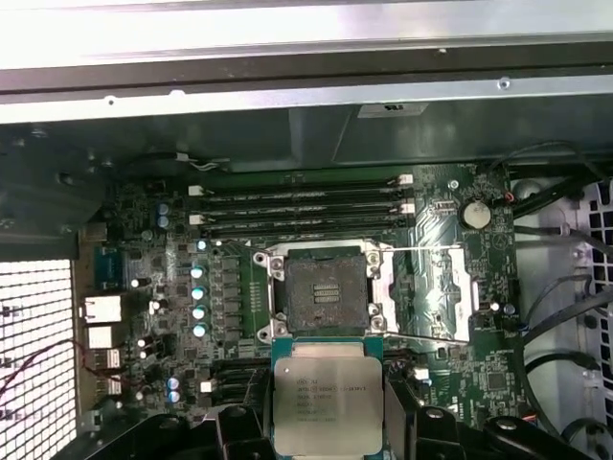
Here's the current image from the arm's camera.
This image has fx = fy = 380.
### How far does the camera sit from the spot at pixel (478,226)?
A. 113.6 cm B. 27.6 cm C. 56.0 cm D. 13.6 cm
B. 27.6 cm

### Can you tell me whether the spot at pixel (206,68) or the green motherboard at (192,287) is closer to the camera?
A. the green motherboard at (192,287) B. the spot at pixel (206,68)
B. the spot at pixel (206,68)

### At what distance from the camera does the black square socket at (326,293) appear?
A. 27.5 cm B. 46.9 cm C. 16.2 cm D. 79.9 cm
A. 27.5 cm

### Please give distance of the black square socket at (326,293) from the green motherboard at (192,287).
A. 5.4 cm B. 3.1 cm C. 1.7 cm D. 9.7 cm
D. 9.7 cm

